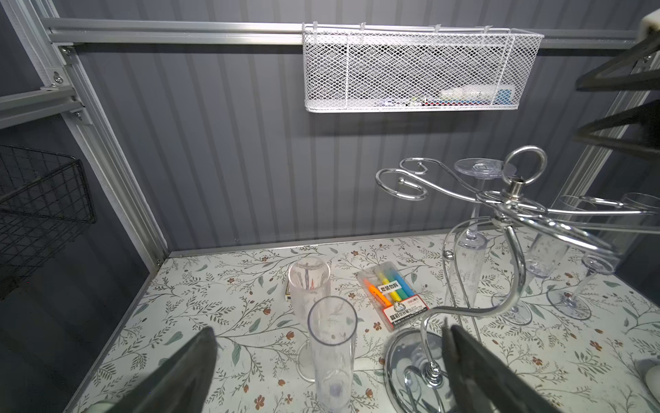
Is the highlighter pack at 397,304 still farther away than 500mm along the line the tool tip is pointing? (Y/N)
N

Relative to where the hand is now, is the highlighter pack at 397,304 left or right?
right

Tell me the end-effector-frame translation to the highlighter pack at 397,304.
right by 143mm; down by 295mm; forward by 280mm

